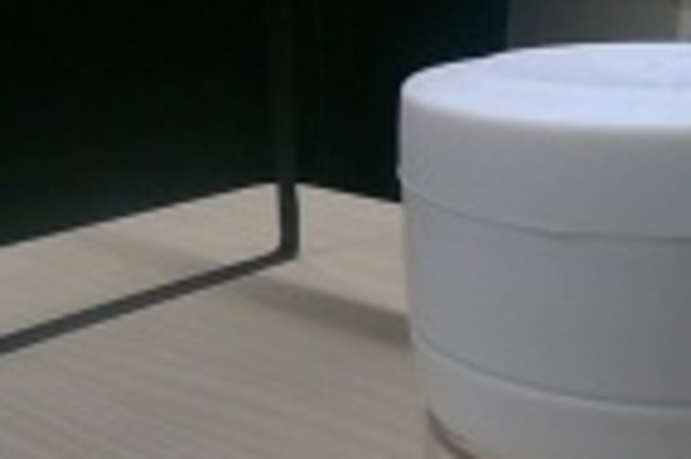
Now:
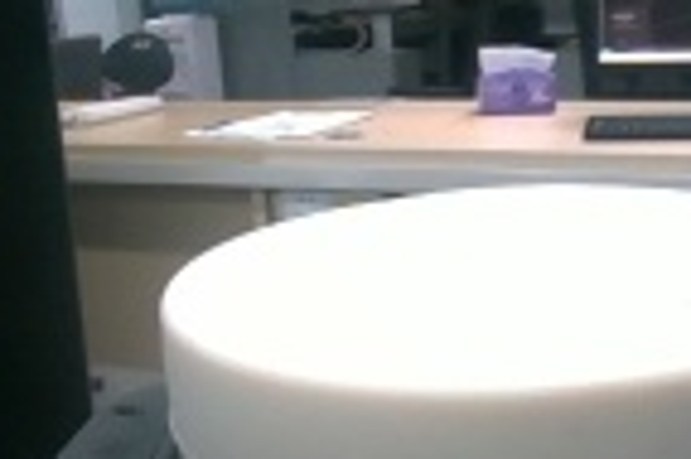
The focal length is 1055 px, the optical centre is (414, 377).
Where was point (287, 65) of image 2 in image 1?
out of view
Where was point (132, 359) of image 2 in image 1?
hidden
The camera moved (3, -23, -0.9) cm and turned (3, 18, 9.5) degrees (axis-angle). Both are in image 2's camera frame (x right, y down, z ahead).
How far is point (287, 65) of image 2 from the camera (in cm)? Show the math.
Same point in image 1: out of view, so can't triangulate
Estimated depth ≈ 490.1 cm
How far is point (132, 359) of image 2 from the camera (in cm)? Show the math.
Same point in image 1: hidden, so can't triangulate
Estimated depth ≈ 186.4 cm
